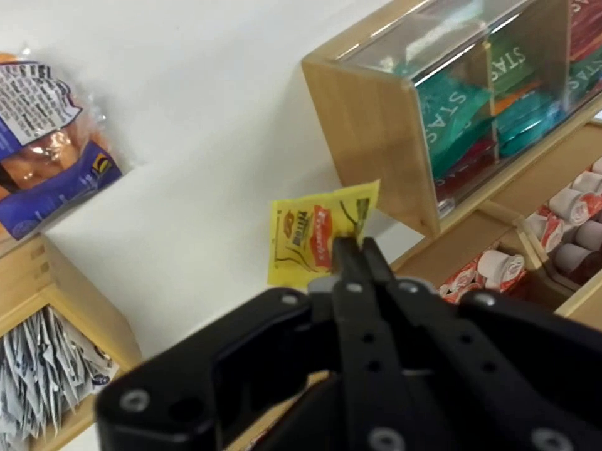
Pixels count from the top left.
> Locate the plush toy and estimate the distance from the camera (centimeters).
I can't spot any plush toy.
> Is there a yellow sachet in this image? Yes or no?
yes
